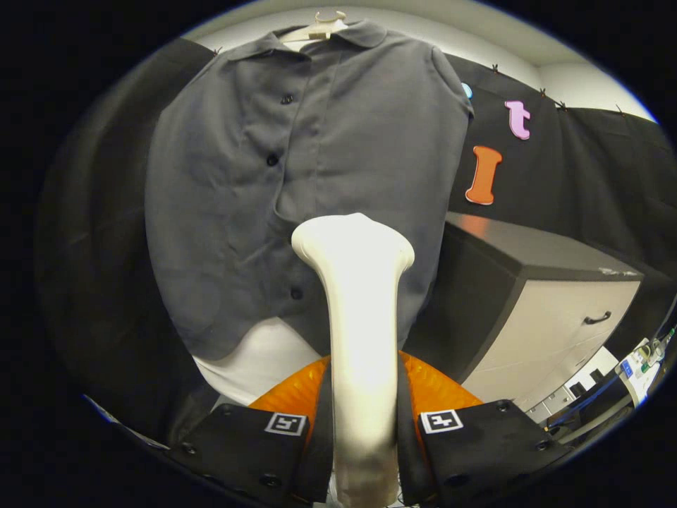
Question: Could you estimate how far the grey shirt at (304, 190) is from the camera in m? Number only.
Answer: 0.259

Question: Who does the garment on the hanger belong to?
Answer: The photo can't tell me that.

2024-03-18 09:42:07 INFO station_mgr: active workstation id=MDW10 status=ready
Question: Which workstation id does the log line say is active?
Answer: MDW10

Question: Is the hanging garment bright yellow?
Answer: No, it's dark grey.

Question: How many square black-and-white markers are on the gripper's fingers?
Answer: There are two square markers, one on each finger.

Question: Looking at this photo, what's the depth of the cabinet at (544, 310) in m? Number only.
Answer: 0.166

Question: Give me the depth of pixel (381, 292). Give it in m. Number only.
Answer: 0.129

